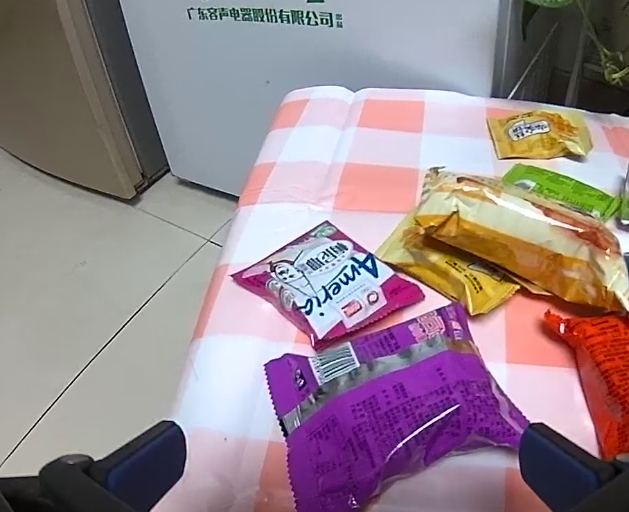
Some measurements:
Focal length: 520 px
Prompt: Which of these is closer to the viewer: the pink packet located at column 328, row 289 or the purple packet located at column 386, row 406?
Response: The purple packet

Prompt: I want to know how far the point at column 312, row 167 is from the camera.
Response: 38.9 cm

Prompt: What depth does the camera see the point at column 508, row 66 at?
Response: 47.8 cm

